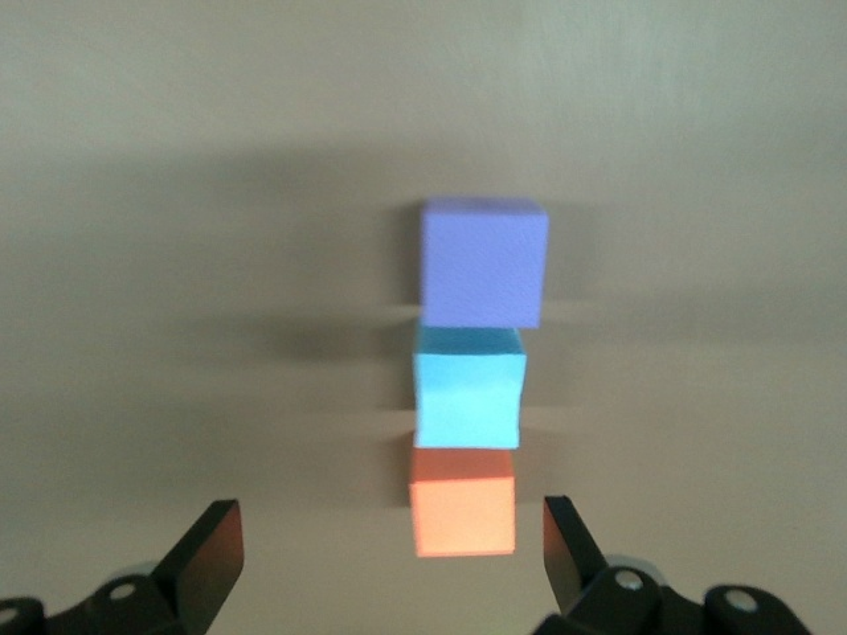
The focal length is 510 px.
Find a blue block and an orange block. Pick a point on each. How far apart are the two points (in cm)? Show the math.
Blue block: pixel (469, 369), depth ≈ 26.0 cm
Orange block: pixel (459, 488), depth ≈ 31.0 cm
Gap in the image plane ≈ 7.7 cm
Depth gap = 31.0 - 26.0 = 5.0 cm
Distance = √(gap in the image plane² + depth gap²) = √(7.7² + 5.0²) = 9.2 cm
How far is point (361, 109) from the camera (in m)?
0.276
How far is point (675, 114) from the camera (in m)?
0.273
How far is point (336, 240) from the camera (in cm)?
30.4
